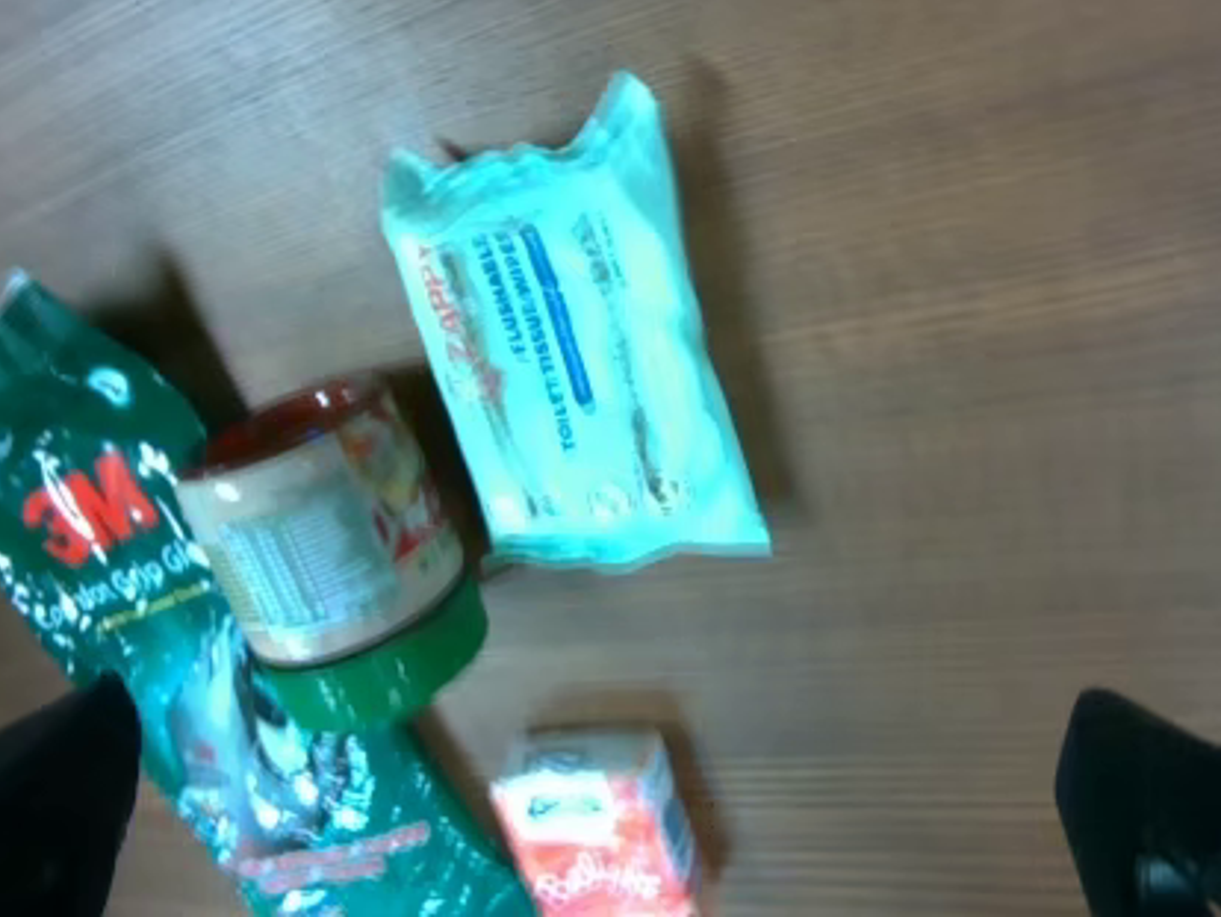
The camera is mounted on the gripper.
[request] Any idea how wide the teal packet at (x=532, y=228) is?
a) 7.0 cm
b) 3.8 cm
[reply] a
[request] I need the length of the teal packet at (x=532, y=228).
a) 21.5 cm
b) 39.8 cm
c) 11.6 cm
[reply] c
